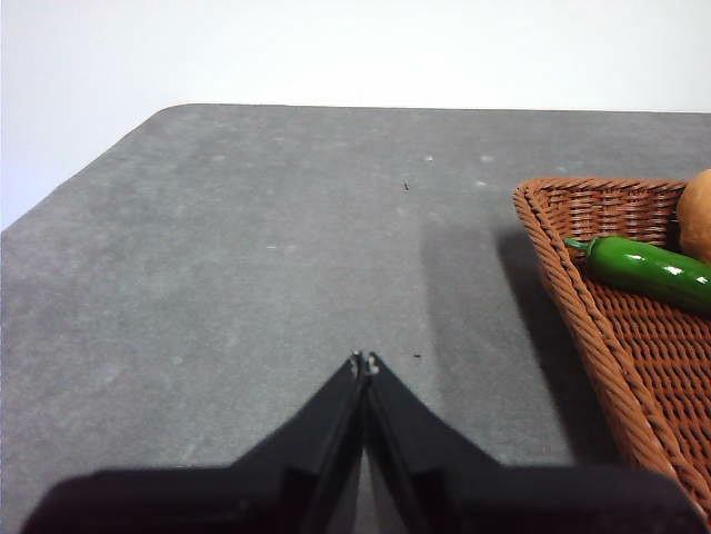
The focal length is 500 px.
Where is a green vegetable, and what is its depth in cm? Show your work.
Pixel: (652, 272)
Edge pixels: (633, 291), (647, 244)
Size in the image = √((647 − 633)² + (291 − 244)²) = 49 px
Real size ≈ 3.1 cm
Distance from the camera = focal length × real size / size in the image = 500 × 3.1 / 49 = 31.6 cm
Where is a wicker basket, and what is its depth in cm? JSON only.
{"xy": [646, 350], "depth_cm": 28.8}
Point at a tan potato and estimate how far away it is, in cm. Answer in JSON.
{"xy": [694, 203], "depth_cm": 33.5}
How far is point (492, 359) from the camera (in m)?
0.298
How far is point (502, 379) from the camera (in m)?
0.285
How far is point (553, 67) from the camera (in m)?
0.699
